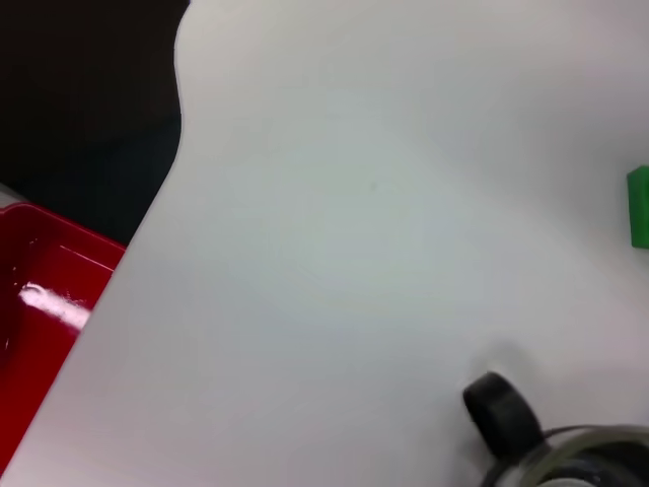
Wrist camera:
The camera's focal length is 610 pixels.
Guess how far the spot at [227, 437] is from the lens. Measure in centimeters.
20.4
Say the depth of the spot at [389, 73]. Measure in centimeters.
25.3
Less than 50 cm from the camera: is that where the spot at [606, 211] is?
Yes.
